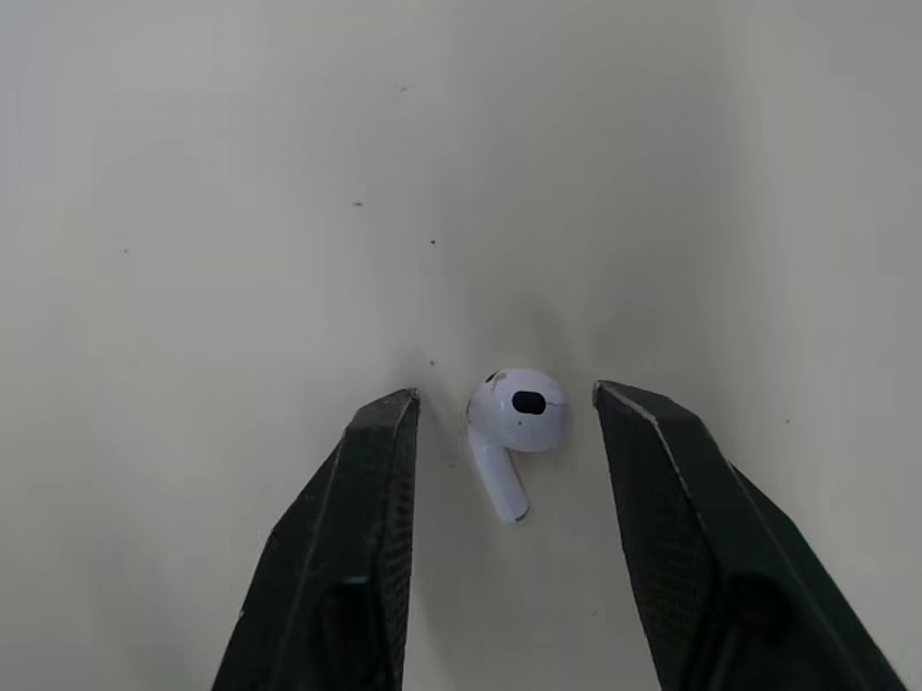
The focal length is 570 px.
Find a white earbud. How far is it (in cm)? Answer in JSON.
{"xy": [516, 411], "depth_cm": 10.2}
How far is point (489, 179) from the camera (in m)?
0.099
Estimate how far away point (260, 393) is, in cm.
10.5
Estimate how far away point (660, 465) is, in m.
0.071
